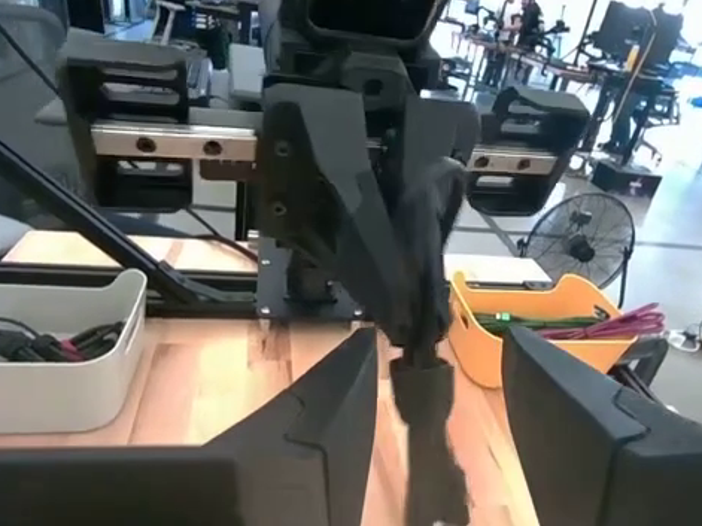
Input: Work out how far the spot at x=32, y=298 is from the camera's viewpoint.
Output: 48.5 centimetres
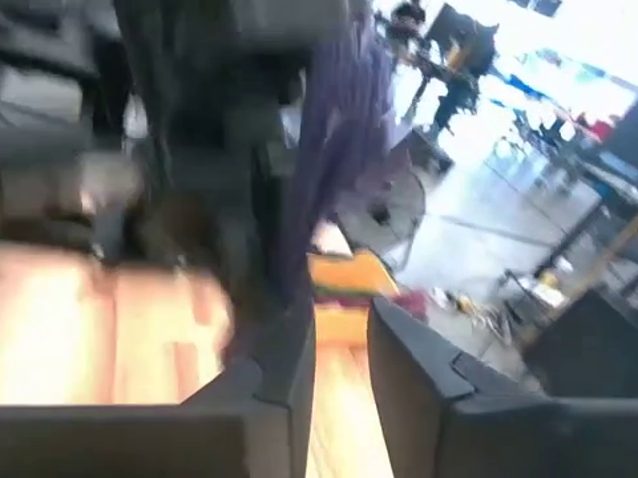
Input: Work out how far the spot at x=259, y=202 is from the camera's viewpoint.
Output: 16.5 centimetres
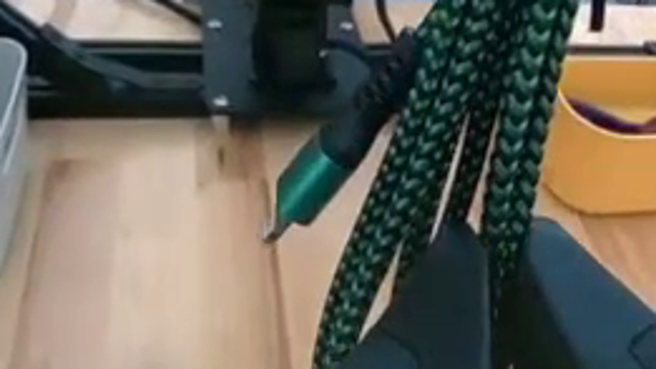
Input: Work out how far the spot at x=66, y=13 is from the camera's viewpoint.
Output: 67.2 centimetres
